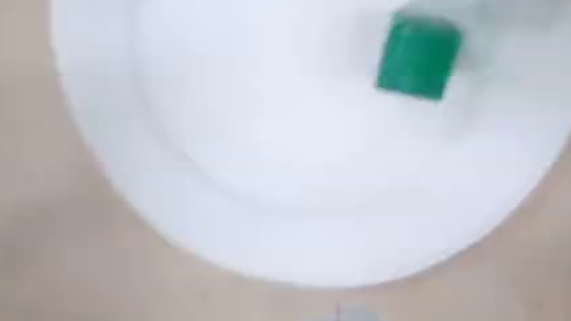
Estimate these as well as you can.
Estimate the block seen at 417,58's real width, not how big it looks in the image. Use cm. 2.2 centimetres
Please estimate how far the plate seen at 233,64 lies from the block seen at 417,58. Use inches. 2.5 inches
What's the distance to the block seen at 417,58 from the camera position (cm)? 14.9 centimetres
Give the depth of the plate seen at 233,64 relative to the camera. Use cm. 17.6 centimetres
